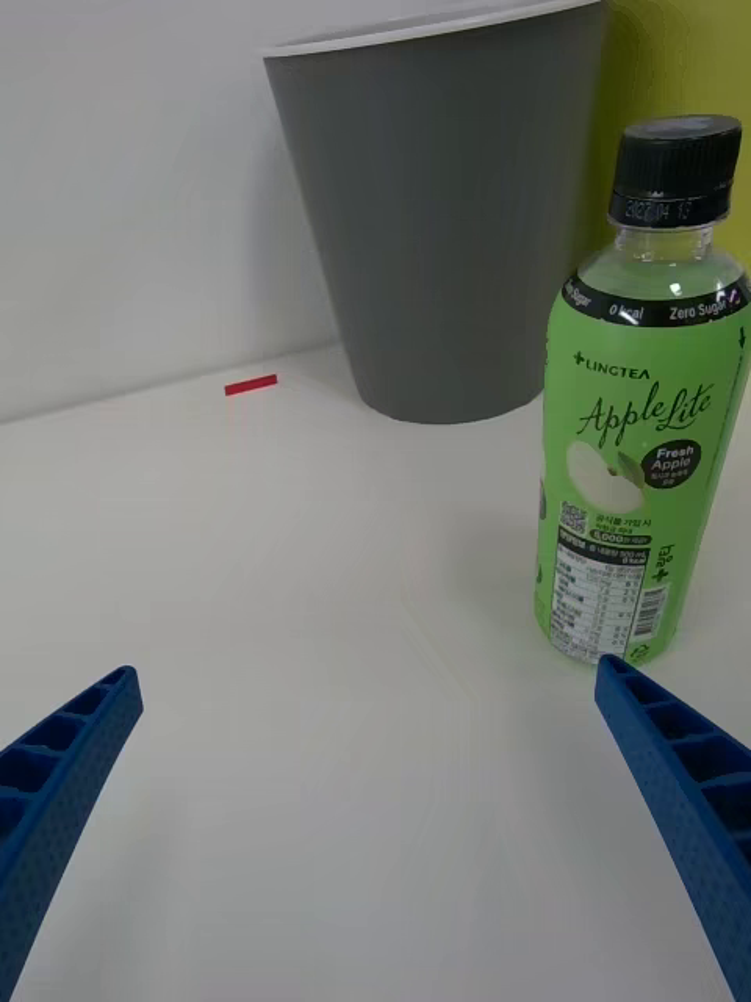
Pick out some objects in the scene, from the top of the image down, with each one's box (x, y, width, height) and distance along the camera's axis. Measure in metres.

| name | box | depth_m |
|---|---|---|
| gray bucket | [264, 0, 340, 423] | 0.316 |
| green plastic bottle | [535, 116, 216, 548] | 0.175 |

